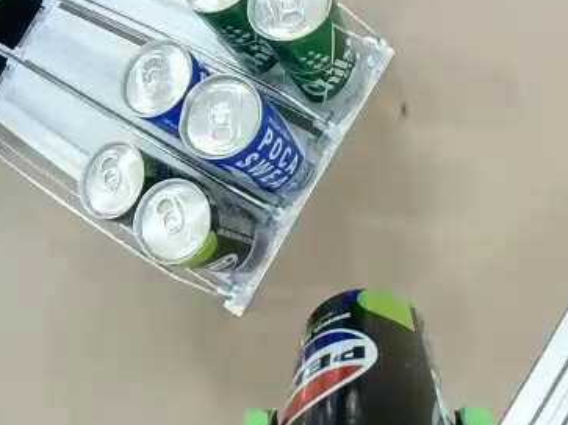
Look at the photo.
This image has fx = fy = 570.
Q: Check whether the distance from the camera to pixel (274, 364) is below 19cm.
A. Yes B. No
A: B
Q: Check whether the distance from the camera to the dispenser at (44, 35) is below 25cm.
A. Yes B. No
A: B
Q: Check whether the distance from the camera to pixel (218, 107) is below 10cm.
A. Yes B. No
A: B
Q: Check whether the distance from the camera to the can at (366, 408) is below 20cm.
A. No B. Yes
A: B
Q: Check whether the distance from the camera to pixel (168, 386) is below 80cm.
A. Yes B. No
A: A
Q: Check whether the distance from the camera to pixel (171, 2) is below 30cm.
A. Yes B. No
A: B
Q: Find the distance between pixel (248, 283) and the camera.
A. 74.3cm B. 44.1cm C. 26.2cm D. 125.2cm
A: B
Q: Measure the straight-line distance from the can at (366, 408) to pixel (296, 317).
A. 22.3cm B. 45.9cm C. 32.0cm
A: C
